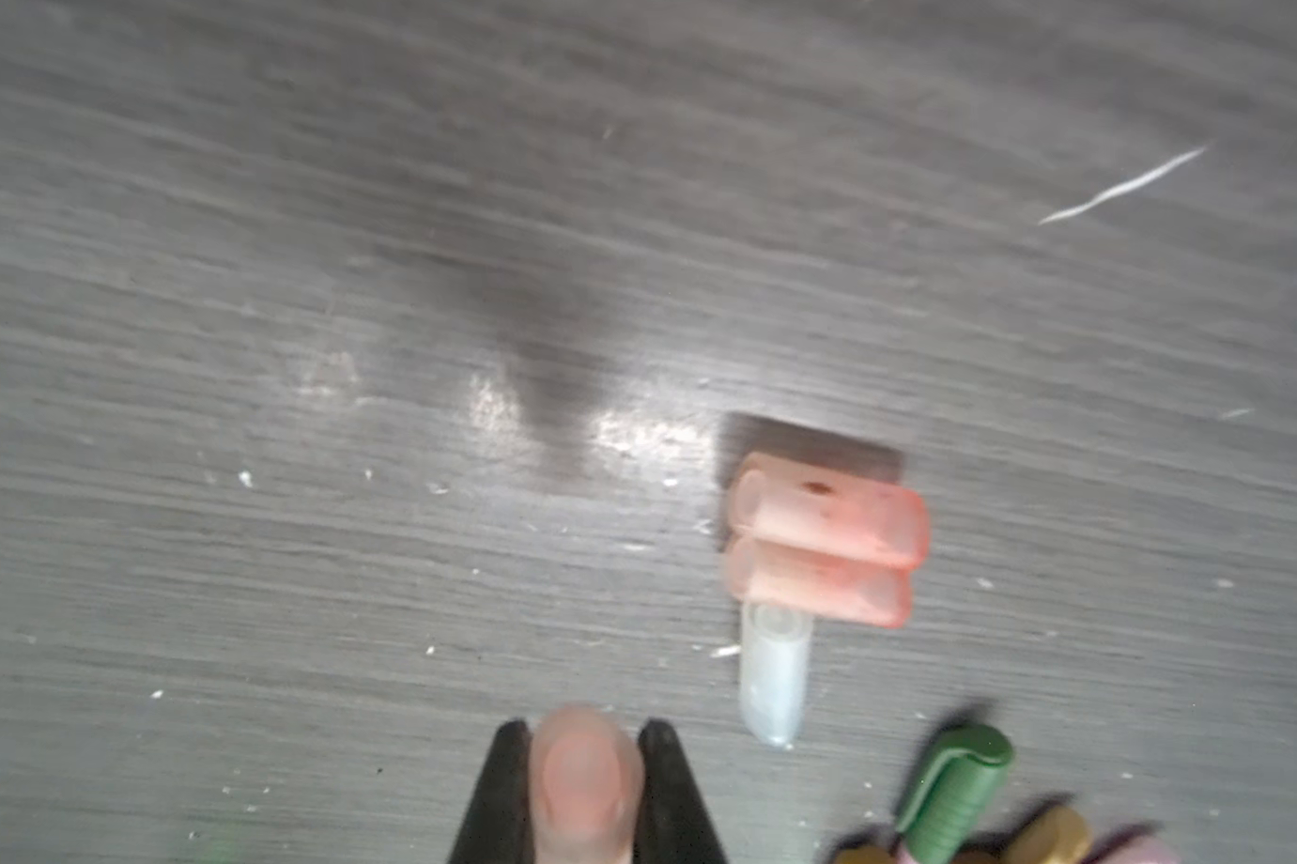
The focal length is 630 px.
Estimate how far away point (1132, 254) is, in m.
0.108
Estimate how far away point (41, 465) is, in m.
0.119
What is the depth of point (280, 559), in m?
0.134
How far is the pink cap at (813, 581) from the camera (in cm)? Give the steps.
Actual size ≈ 3.9 cm
Opposite edges: (723, 564), (911, 601)
Size in pixels = √((911 - 723)² + (601 - 564)²) = 192 px
Depth = focal length · actual size / size in pixels = 630 · 3.9 / 192 = 12.8 cm
